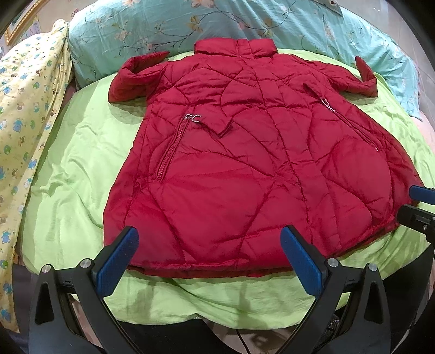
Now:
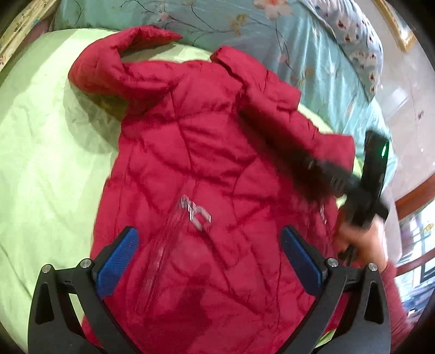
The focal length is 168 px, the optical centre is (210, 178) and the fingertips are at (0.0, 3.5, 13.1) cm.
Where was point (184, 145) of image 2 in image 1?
[181, 94]
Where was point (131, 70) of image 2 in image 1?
[138, 74]
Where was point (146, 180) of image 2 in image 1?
[162, 112]
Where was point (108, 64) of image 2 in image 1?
[125, 74]
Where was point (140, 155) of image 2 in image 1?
[156, 105]
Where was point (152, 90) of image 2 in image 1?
[152, 76]
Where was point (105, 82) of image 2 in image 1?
[130, 85]
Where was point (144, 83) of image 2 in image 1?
[146, 75]
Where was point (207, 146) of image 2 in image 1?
[192, 87]
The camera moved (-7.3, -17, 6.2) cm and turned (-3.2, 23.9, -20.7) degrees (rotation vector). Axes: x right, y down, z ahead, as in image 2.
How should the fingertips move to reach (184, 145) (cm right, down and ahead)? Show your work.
Match in image 1: (181, 94)
Lens distortion: too large to triangulate
Depth ≈ 18.0 cm
Right of the camera = (x − centre x) × depth / focal length = (184 − 210) × 18.0 / 168 = -2.8 cm
Down from the camera = (y − centre y) × depth / focal length = (145 − 178) × 18.0 / 168 = -3.5 cm
Offset = (right, down, depth) − fingertips = (-2.8, -3.5, 18.0) − (0.0, 3.5, 13.1) = (-2.8, -7.0, 4.9) cm
Between the fingers? no
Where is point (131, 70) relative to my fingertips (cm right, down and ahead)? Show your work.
Match in image 1: (138, 74)
Lens distortion: too large to triangulate
Depth ≈ 12.7 cm
Right of the camera ≈ -7.7 cm
Down from the camera ≈ -10.6 cm
Offset = (right, down, depth) − fingertips = (-7.7, -10.6, 12.7) − (0.0, 3.5, 13.1) = (-7.7, -14.1, -0.4) cm
Between the fingers? no
